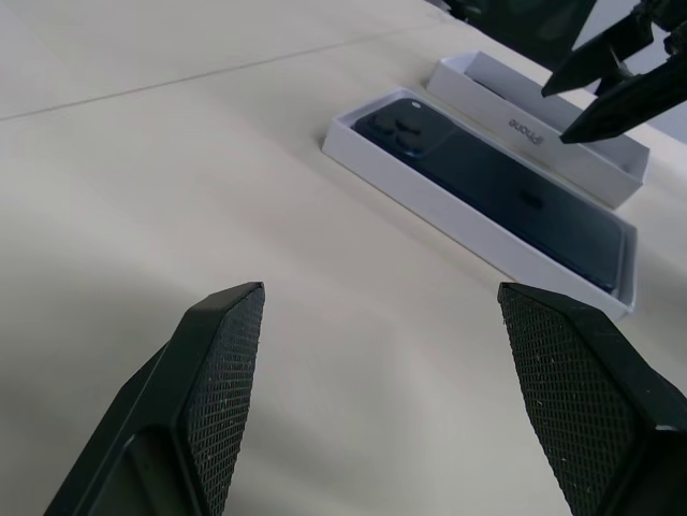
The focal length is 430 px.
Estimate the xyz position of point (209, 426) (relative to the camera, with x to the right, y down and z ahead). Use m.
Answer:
(-0.021, 0.026, 0.065)

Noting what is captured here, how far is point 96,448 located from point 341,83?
12.16 inches

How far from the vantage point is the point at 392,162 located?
219mm

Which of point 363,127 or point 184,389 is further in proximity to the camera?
point 363,127

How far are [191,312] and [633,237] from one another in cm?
25.4

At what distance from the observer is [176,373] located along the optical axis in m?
0.063

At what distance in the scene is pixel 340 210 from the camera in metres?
0.209

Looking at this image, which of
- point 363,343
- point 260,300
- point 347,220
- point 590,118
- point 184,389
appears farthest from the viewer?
point 590,118

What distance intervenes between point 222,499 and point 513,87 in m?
0.431

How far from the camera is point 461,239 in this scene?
0.722ft

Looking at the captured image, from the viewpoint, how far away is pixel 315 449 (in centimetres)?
11.8

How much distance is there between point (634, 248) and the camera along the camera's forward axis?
8.99 inches

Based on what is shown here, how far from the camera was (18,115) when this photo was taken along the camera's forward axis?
18.3 cm

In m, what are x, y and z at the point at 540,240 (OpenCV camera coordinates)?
(0.097, -0.009, 0.208)

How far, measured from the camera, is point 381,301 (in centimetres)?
17.3

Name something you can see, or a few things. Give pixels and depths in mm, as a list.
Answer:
- white box (537,125): 324 mm

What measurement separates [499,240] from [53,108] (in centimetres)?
22.1

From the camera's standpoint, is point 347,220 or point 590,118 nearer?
point 347,220
